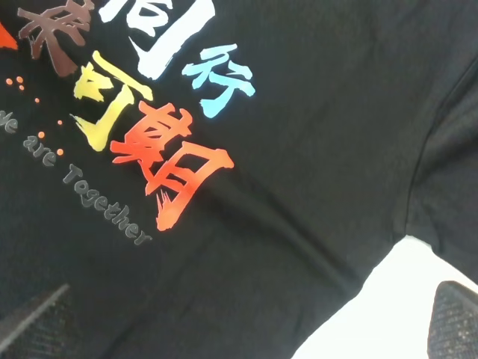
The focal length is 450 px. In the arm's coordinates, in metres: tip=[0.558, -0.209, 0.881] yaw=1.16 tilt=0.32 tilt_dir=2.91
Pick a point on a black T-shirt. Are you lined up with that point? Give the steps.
Black T-shirt: at (216, 162)
Going straight down, the gripper lands at: (260, 215)
Gap right in the image ≈ -0.026 m
Gap up in the image ≈ 0.031 m
Image right, in the arm's axes = (cos(yaw), sin(yaw)) = (cos(1.16), sin(1.16)) = (0.399, 0.917)
Image up, in the arm's axes = (-sin(yaw), cos(yaw)) = (-0.917, 0.399)
Move = gap right × image right + gap up × image up = -0.026 × (0.399, 0.917) + 0.031 × (-0.917, 0.399) = (-0.039, -0.011) m
New position = tip + move = (0.558, -0.209) + (-0.039, -0.011) = (0.519, -0.220) m
Length of the move = √((-0.039)² + (-0.011)²) = 0.041 m
Lined up (within 0.02 m)? 0.041 ≥ 0.02, so no
